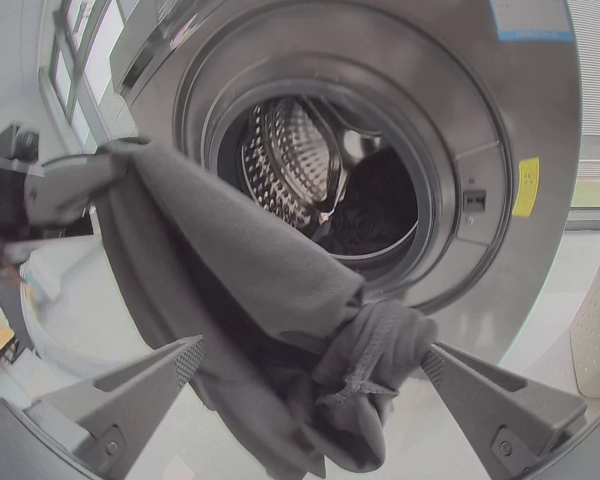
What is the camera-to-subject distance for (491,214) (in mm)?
168

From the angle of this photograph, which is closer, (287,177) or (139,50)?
(139,50)

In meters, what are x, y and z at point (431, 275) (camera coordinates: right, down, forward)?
(0.160, 0.045, 0.248)

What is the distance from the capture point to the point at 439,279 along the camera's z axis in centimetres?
24.5

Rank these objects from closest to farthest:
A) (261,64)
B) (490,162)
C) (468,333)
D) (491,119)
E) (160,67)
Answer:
1. (491,119)
2. (490,162)
3. (261,64)
4. (160,67)
5. (468,333)

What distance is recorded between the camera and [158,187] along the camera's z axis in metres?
0.10

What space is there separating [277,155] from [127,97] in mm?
314

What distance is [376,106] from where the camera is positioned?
6.54 inches

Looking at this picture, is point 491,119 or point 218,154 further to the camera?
point 218,154

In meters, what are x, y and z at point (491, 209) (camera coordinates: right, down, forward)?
(0.179, -0.026, 0.166)

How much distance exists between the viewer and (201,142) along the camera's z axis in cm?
28.8

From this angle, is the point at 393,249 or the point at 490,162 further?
the point at 393,249

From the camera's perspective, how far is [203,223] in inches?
3.81

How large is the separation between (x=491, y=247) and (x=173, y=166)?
0.912 feet

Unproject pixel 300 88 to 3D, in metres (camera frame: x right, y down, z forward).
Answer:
(0.000, -0.142, 0.183)

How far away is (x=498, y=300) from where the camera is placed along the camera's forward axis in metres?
0.21

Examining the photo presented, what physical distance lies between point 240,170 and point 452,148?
32.0 centimetres

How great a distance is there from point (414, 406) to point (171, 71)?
746 mm

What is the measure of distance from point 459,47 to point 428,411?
60.2cm

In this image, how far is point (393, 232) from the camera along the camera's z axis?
0.40 meters

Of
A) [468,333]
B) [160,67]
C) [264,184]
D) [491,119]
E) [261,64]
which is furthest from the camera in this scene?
[264,184]

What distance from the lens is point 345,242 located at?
1.506ft
